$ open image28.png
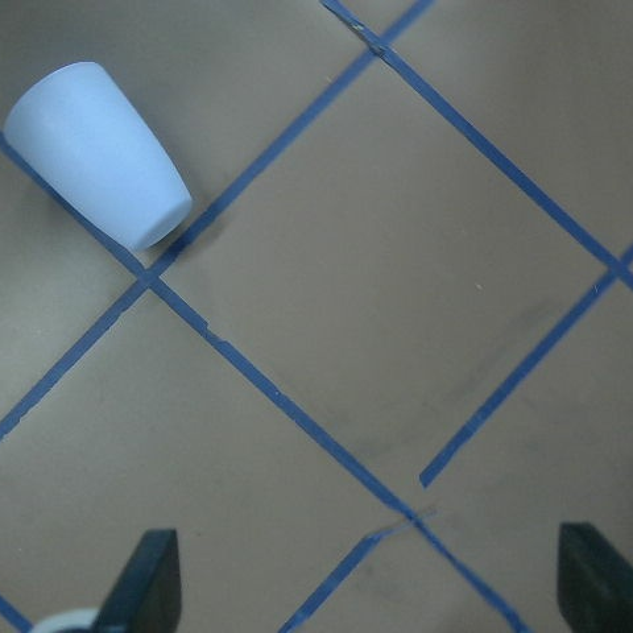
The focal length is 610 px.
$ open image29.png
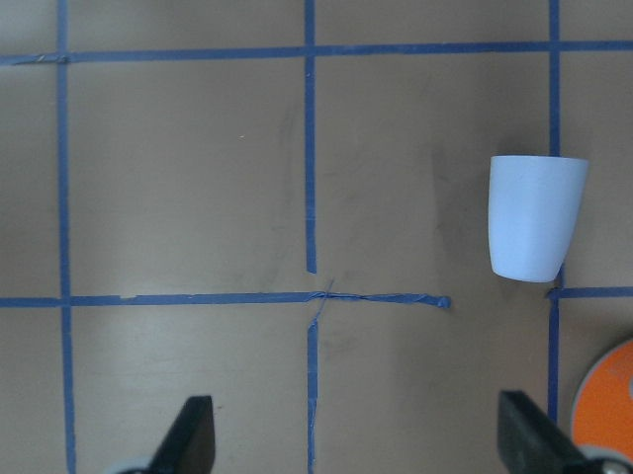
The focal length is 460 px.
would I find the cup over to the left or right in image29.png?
right
